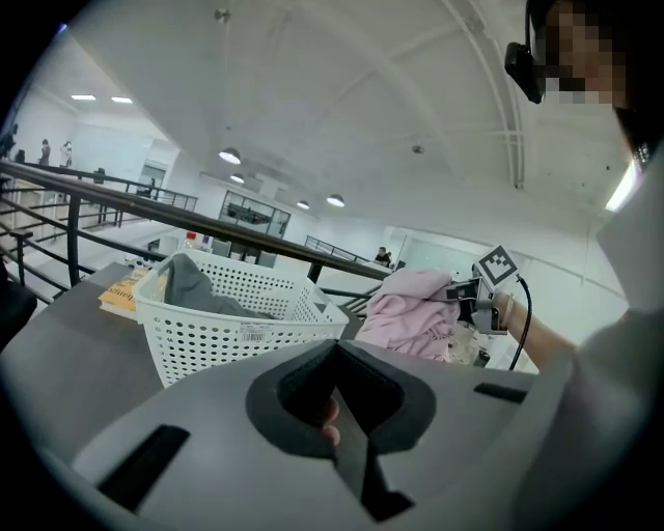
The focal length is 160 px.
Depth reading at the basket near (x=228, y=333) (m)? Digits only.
0.18
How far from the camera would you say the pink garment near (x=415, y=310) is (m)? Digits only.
0.29
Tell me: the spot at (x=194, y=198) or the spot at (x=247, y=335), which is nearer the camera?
spot at (x=247, y=335)
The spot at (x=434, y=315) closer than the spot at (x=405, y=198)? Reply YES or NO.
YES
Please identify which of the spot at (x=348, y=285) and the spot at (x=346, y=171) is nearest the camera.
spot at (x=348, y=285)
